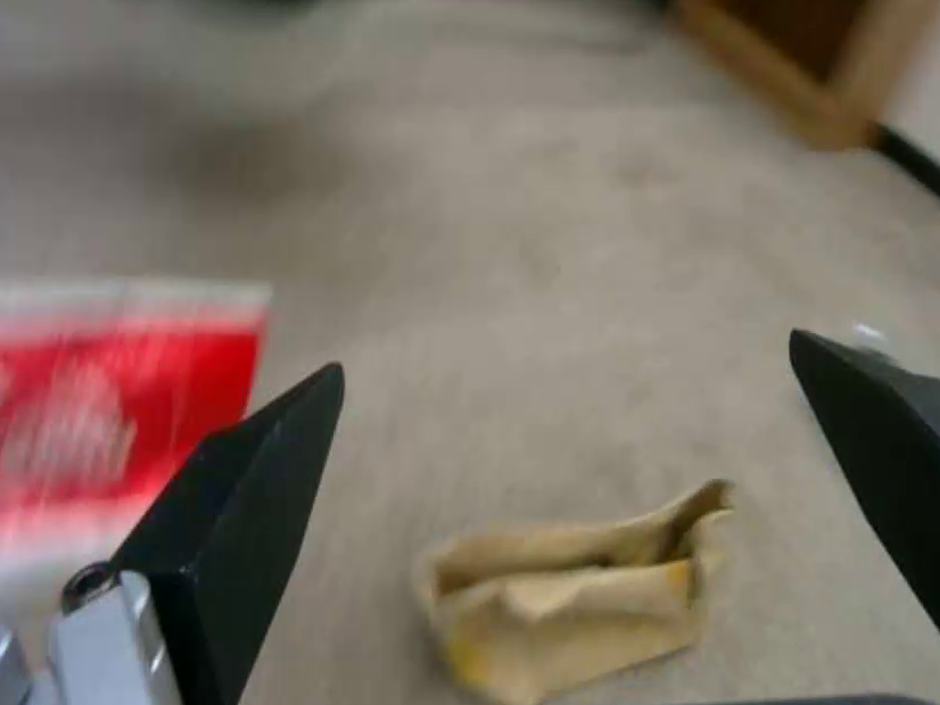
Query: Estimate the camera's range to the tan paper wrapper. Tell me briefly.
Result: The range from the camera to the tan paper wrapper is 11.4 in.
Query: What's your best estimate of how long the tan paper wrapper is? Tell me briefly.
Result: End to end, the tan paper wrapper spans about 6.3 in.
